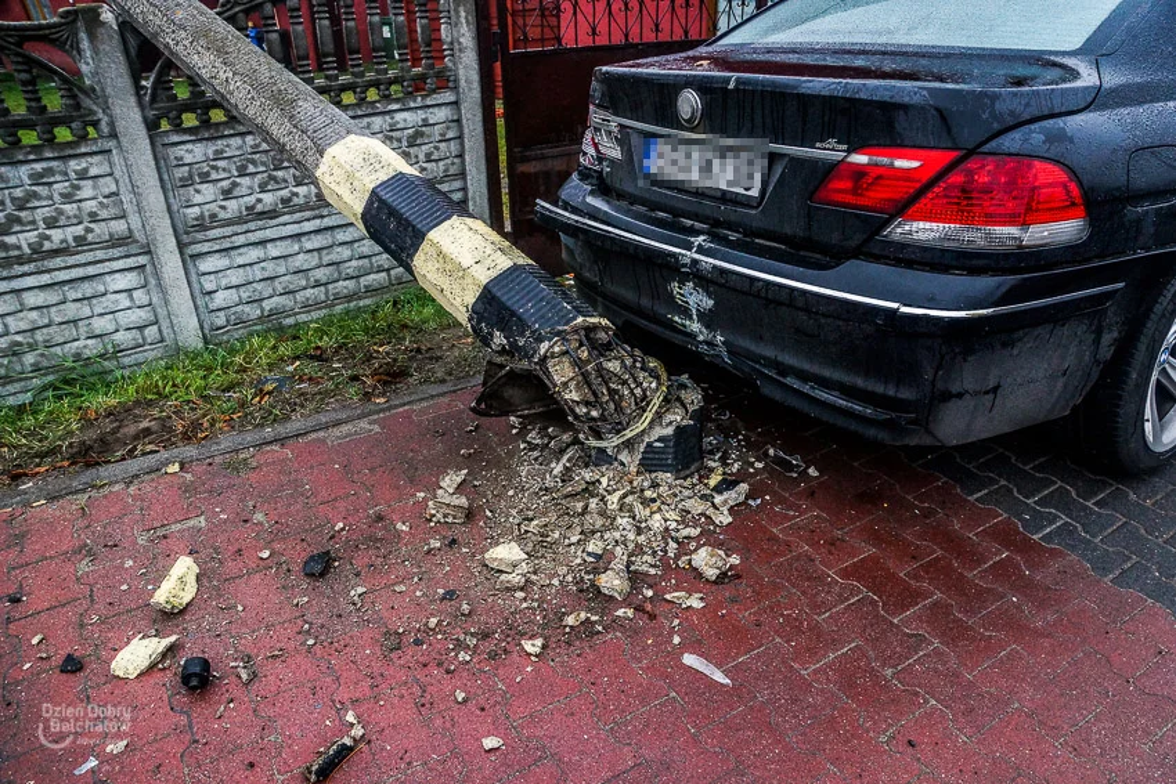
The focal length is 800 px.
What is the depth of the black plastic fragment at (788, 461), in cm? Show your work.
Edge pixels: (761, 453), (808, 471)
Actual size ≈ 20.2 cm
Size in pixels = √((808 - 761)² + (471 - 453)²) = 50 px
Distance from the camera = focal length × actual size / size in pixels = 800 × 20.2 / 50 = 323.2 cm
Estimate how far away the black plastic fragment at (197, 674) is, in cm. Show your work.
Edge pixels: (195, 656), (195, 692)
Actual size ≈ 10.4 cm
Size in pixels = 692 - 656 = 36 px
Distance from the camera = focal length × actual size / size in pixels = 800 × 10.4 / 36 = 231.1 cm
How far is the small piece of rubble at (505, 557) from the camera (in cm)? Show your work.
Edge pixels: (489, 567), (517, 544)
Actual size ≈ 12.6 cm
Size in pixels = √((517 - 489)² + (567 - 544)²) = 36 px
Distance from the camera = focal length × actual size / size in pixels = 800 × 12.6 / 36 = 280.0 cm
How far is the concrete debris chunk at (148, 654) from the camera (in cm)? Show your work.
Edge pixels: (124, 679), (176, 635)
Actual size ≈ 20.8 cm
Size in pixels = √((176 - 124)² + (679 - 635)²) = 68 px
Distance from the camera = focal length × actual size / size in pixels = 800 × 20.8 / 68 = 244.7 cm
